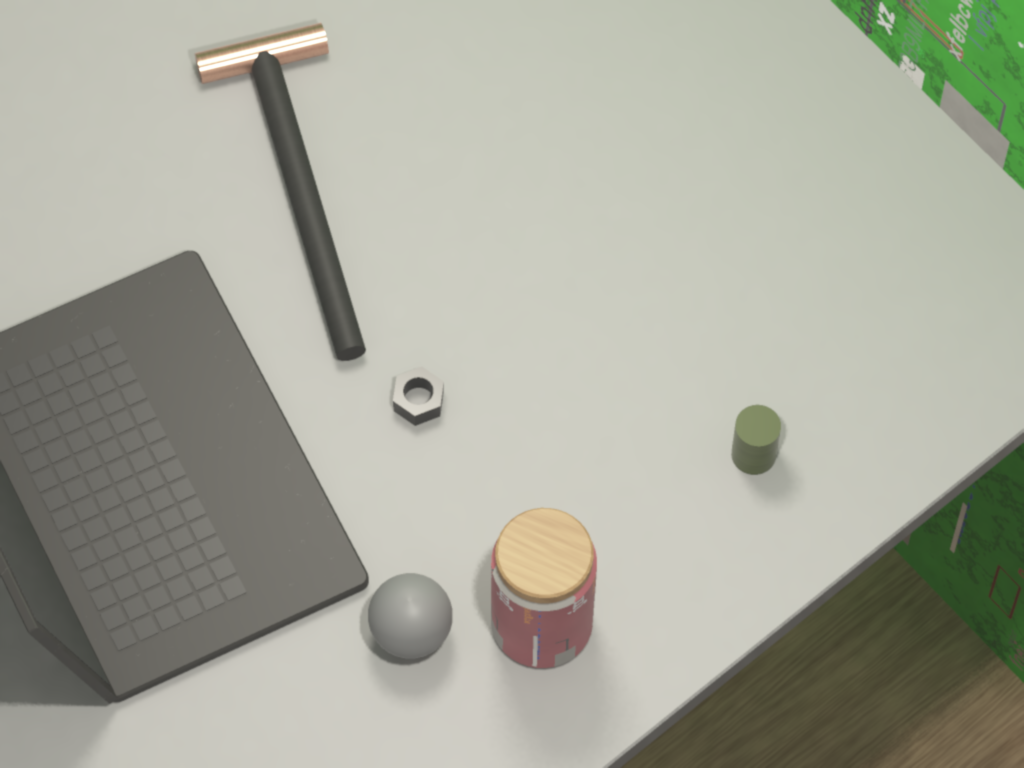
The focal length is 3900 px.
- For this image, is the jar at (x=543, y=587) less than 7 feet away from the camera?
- nope
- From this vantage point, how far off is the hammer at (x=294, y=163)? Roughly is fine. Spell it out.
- eleven feet
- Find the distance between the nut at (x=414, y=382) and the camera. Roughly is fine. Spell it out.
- ten feet
